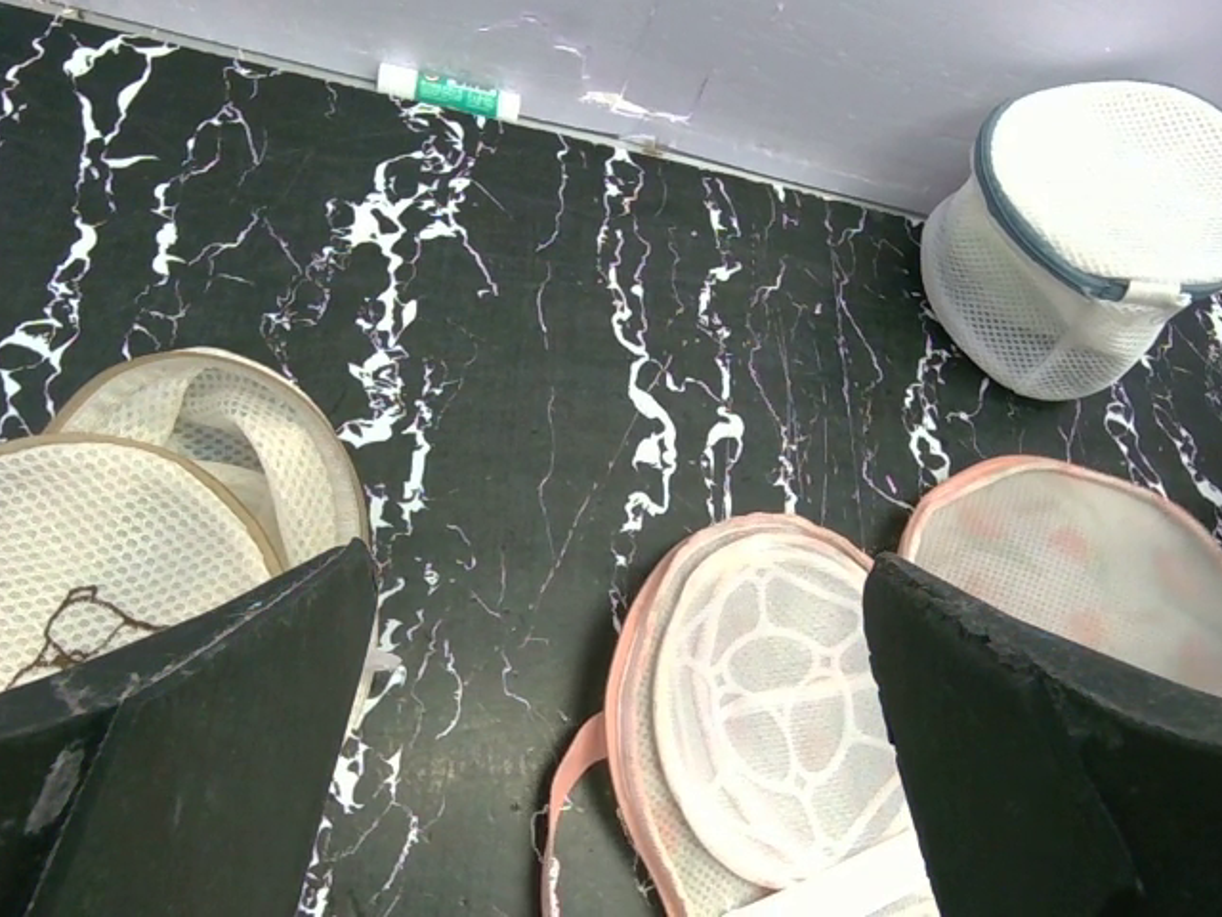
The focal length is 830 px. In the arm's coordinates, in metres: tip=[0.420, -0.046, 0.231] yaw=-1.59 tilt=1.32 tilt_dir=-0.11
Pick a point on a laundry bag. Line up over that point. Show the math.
Laundry bag: pixel (1102, 224)
Where the gripper would land: (450, 725)
Offset right in the image ≈ 0.293 m
Offset up in the image ≈ 0.246 m
Image right, in the arm's axes = (cos(yaw), sin(yaw)) = (cos(-1.59), sin(-1.59)) = (-0.019, -1.000)
Image up, in the arm's axes = (-sin(yaw), cos(yaw)) = (1.000, -0.019)
Move = offset right × image right + offset up × image up = 0.293 × (-0.019, -1.000) + 0.246 × (1.000, -0.019) = (0.240, -0.298) m
Target = tip + move = (0.420, -0.046) + (0.240, -0.298) = (0.660, -0.344) m
Length of the move = √(0.240² + (-0.298)²) = 0.383 m
Lined up before moving (within 0.02 m)? 0.383 ≥ 0.02, so no
